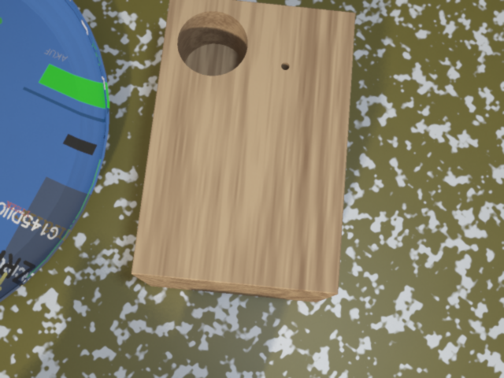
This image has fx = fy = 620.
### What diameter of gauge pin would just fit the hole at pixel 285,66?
~4mm

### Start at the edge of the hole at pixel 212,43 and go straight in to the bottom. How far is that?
~37mm

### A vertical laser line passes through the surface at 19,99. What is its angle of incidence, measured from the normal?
~0 degrees

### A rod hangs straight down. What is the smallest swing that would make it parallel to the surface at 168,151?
~90 degrees

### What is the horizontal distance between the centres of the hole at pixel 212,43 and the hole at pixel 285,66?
~39mm

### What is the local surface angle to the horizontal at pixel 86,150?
~26 degrees

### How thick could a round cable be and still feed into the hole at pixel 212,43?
~36mm

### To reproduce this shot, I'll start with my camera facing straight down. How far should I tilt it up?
~13 degrees

